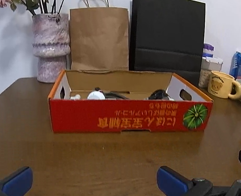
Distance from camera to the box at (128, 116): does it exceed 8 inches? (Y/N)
Y
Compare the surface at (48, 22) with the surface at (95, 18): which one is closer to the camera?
the surface at (48, 22)
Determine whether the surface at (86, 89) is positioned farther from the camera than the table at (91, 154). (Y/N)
Y
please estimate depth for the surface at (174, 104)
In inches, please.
14.3 inches
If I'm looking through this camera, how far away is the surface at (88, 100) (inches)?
13.2 inches
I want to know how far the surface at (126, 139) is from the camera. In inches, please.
13.9 inches
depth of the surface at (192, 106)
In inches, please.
14.6 inches
